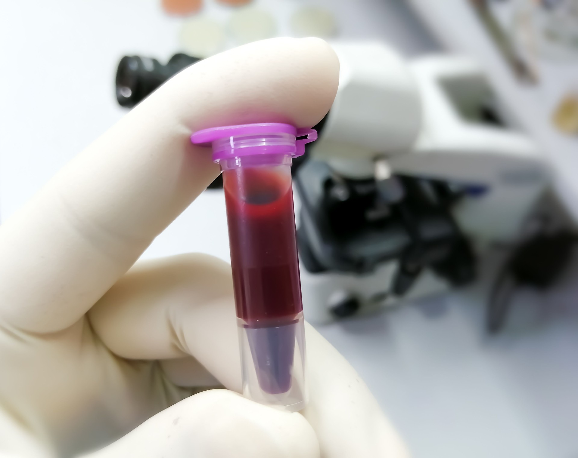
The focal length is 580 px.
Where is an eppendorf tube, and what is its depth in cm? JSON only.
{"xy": [265, 254], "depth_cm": 8.8}
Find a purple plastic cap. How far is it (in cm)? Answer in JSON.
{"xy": [254, 130], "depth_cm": 8.5}
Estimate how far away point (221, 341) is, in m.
0.10
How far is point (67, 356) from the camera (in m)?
0.10
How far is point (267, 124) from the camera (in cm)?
8.6
